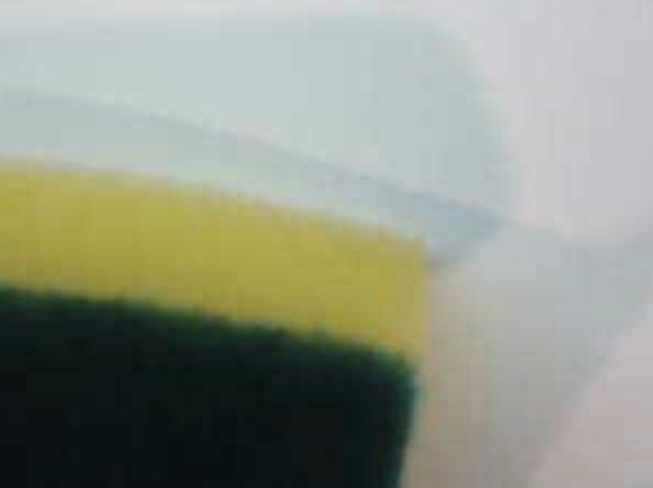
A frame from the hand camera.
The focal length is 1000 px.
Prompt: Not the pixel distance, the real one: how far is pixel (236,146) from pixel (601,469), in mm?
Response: 47 mm

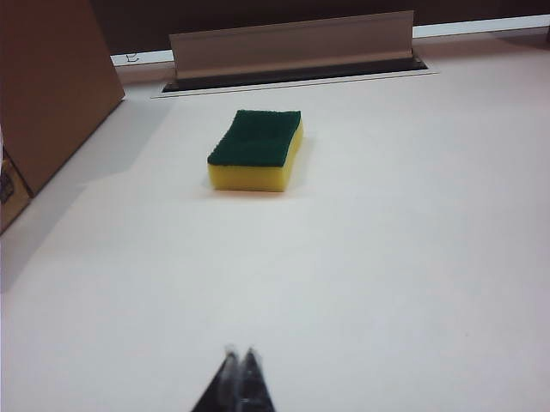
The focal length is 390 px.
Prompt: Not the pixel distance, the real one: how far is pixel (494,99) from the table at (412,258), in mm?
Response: 292 mm

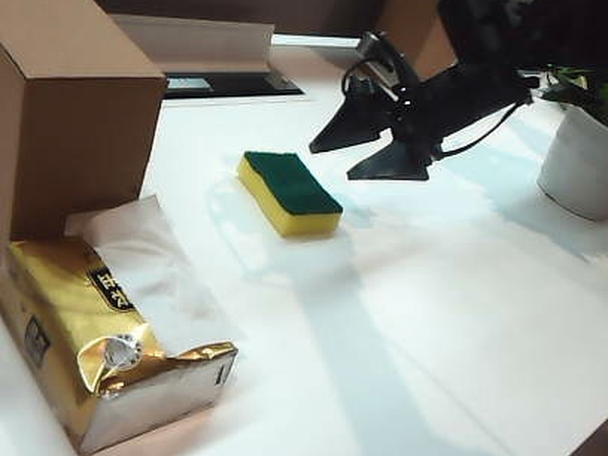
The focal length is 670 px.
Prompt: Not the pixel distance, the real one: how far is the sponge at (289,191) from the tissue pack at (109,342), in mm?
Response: 309 mm

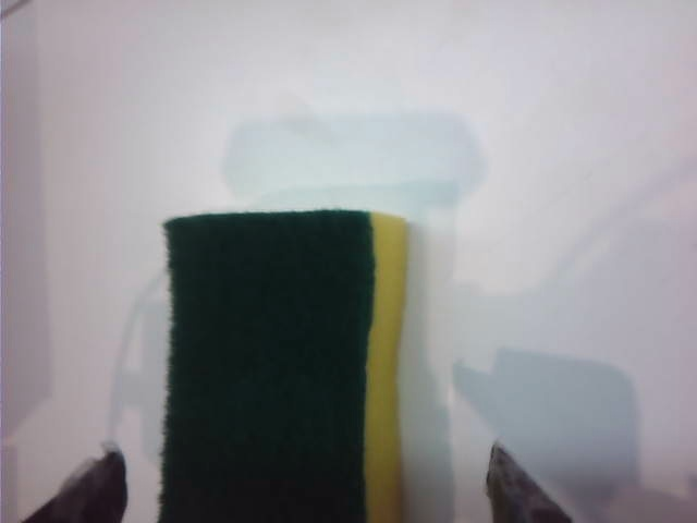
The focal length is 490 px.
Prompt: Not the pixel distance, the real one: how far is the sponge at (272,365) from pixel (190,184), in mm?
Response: 93 mm

